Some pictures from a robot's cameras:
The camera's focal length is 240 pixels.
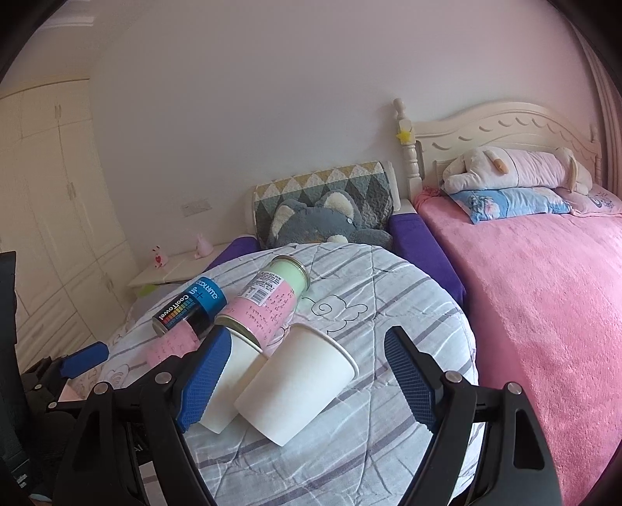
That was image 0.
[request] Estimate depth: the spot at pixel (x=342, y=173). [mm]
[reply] 1076
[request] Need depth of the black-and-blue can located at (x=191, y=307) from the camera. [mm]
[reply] 311
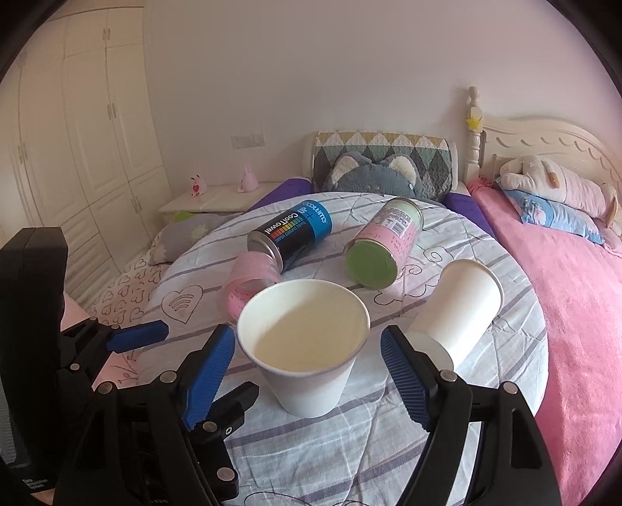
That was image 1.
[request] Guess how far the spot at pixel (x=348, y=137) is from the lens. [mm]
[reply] 1047
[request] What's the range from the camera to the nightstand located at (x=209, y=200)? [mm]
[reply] 1389
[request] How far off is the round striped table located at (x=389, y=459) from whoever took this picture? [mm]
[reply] 121
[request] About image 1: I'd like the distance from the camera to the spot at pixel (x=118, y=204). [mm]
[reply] 1363
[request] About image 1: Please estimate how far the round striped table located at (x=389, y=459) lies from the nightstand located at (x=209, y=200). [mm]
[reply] 1535
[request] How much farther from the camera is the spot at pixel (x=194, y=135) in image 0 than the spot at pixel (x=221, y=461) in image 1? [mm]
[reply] 1128
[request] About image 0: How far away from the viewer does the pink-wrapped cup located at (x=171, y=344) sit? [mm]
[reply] 235
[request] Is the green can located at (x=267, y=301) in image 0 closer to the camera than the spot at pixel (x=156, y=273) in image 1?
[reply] yep
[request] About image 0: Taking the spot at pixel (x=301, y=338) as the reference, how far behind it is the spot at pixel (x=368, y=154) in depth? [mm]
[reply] 920
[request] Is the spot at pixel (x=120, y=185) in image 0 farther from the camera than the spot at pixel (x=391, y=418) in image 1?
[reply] yep
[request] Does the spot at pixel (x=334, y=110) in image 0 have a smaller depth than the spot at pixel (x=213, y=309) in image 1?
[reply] nope
